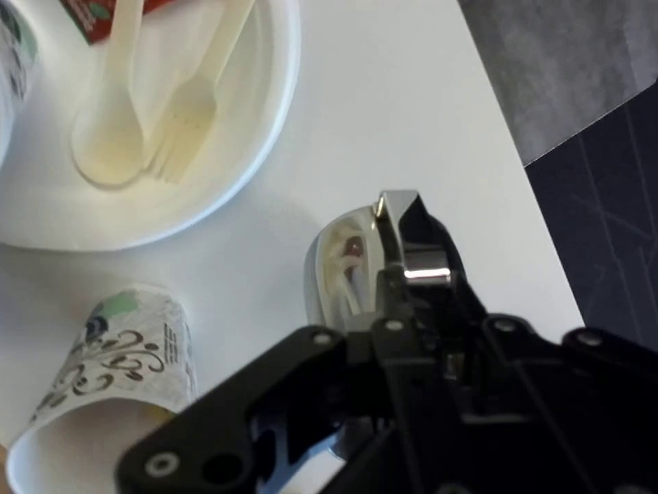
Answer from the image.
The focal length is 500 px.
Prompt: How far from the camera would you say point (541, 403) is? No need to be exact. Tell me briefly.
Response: 0.09m, roughly.

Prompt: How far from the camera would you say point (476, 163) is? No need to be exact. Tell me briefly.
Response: 0.32m, roughly.

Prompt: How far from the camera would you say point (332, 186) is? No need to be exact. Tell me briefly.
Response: 0.31m, roughly.

